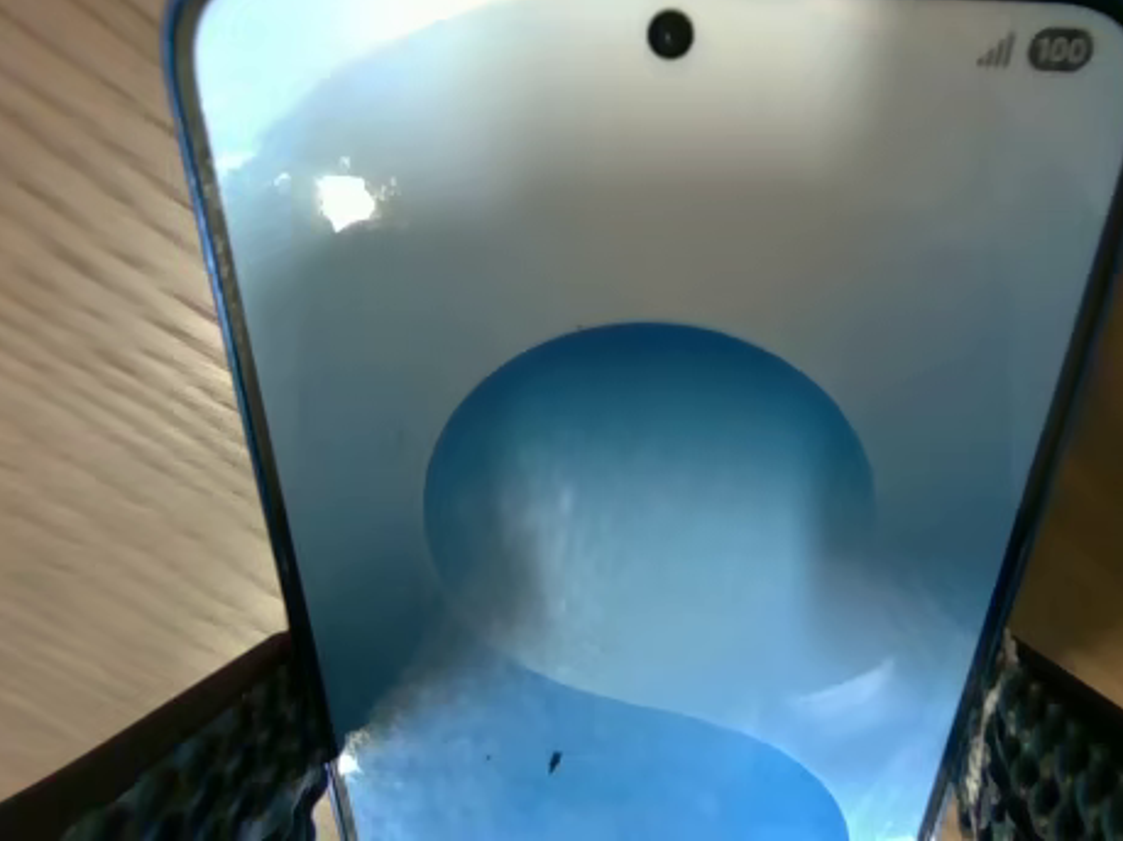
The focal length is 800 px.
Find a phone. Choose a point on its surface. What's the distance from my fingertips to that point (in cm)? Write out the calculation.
Where the fingertips would meet: at (641, 683), depth ≈ 9.5 cm
Phone: at (669, 226), depth ≈ 6.8 cm
Ahead = object depth − fingertip depth = 6.8 − 9.5 = -2.7 cm
Right of the fingertips ≈ 0.3 cm
Down from the fingertips ≈ -4.9 cm
Straight-line distance = √(ahead² + right² + down²) = √((-2.7)² + 0.3² + (-4.9)²) = 5.6 cm
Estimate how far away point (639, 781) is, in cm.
9.1
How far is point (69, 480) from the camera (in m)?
0.09
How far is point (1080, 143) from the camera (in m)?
0.07
